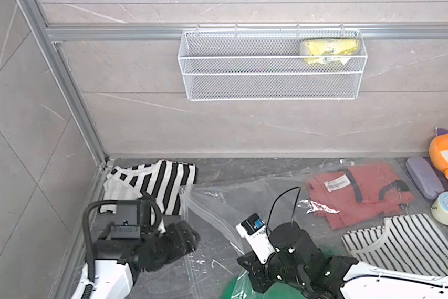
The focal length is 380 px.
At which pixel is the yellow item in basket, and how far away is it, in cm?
(318, 49), 85.6 cm
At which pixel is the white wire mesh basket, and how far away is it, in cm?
(303, 63), 90.8 cm
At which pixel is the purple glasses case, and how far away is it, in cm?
(421, 171), 115.7 cm
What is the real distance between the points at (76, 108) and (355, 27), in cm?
78.8
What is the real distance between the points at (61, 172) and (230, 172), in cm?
47.1
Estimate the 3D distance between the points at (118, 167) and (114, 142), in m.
0.11
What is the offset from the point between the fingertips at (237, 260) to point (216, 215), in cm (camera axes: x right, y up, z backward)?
-5.3, 9.6, -5.5
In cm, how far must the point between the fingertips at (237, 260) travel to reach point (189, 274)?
19.3
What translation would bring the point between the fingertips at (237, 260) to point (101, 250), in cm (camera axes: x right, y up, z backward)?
-19.2, 6.2, 24.6
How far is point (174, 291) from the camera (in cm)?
94.6
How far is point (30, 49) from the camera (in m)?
0.91
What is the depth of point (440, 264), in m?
0.98
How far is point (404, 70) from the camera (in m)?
1.04
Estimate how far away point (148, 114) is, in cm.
114.8
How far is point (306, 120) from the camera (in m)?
1.17
